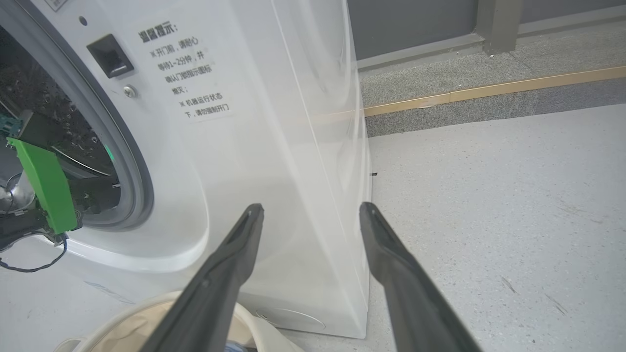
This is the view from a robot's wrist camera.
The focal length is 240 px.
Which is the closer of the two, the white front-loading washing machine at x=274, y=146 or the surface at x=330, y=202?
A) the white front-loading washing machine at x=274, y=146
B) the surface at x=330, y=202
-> A) the white front-loading washing machine at x=274, y=146
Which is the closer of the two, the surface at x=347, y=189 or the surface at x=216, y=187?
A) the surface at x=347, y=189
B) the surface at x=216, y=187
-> B) the surface at x=216, y=187
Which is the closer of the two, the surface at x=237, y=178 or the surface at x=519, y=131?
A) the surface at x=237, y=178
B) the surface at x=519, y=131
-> A) the surface at x=237, y=178
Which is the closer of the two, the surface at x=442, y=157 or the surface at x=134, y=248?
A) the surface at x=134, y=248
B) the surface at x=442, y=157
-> A) the surface at x=134, y=248
